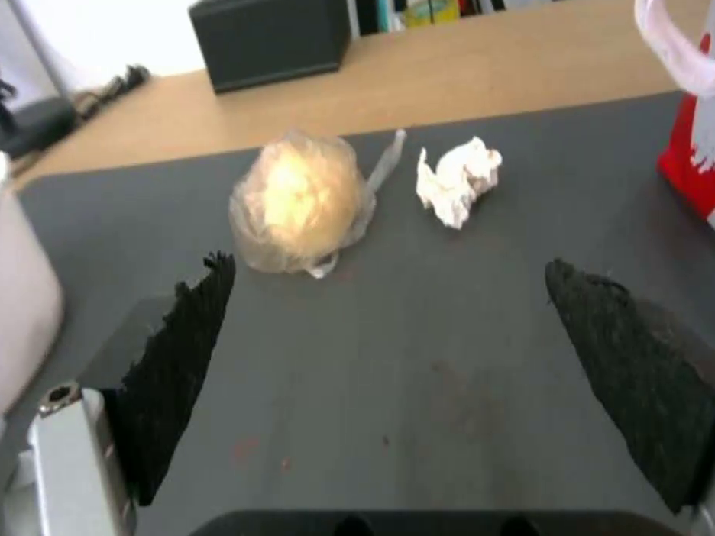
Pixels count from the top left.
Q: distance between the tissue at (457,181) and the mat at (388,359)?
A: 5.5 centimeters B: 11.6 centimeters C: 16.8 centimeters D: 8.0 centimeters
B
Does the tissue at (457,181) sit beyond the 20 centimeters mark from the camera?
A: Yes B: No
A
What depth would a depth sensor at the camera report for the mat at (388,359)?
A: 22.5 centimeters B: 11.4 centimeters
A
